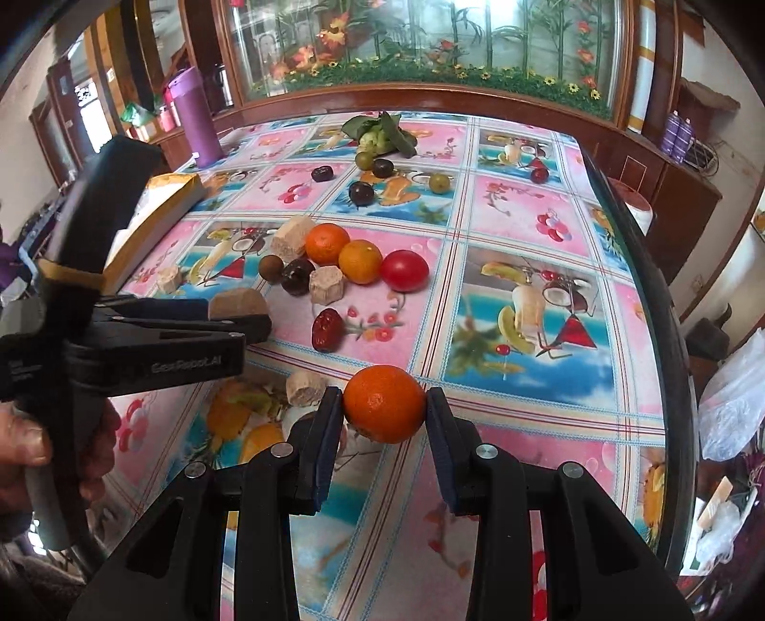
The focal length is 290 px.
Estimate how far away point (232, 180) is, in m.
0.380
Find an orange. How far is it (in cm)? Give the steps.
Location: (383, 401)
Edge pixels: (352, 377), (416, 430)
Span in the image = √((416 − 352)² + (430 − 377)²) = 83 px
Physical span ≈ 3.3 cm
Depth = focal length × physical span / span in the image = 290 × 3.3 / 83 = 11.5 cm
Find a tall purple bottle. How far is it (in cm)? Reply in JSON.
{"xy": [205, 143], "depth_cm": 42.9}
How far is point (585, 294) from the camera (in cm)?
19.9
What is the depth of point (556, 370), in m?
0.164
